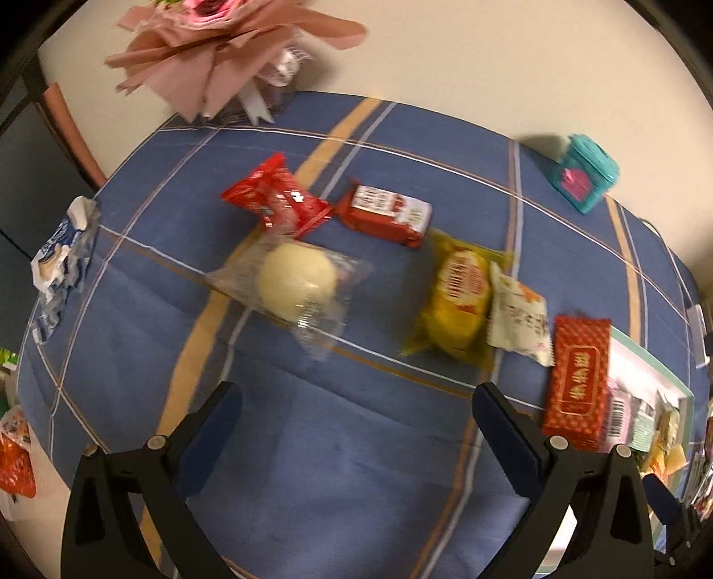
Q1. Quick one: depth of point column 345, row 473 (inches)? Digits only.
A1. 6.6

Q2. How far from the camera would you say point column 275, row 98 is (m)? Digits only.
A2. 0.317

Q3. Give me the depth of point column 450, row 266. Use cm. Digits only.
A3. 18.5

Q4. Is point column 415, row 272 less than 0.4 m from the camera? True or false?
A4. true

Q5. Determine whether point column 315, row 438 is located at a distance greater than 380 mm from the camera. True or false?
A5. false

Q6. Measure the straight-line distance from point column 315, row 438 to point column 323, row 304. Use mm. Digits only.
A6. 96

